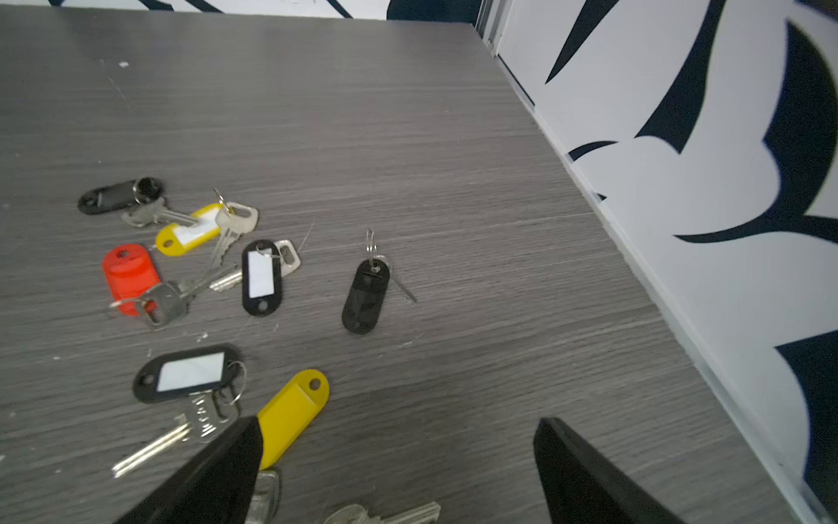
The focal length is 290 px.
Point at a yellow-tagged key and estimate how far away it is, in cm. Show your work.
Location: (294, 415)
Opposite edges: (269, 402), (303, 431)
Size in pixels = sqrt((303 - 269)^2 + (431 - 402)^2) = 45 px
True size ≈ 2.2 cm
Distance = focal length * true size / size in pixels = 290 * 2.2 / 45 = 14.2 cm
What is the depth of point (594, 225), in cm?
25.7
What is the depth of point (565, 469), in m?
0.073
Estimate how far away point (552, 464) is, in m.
0.079
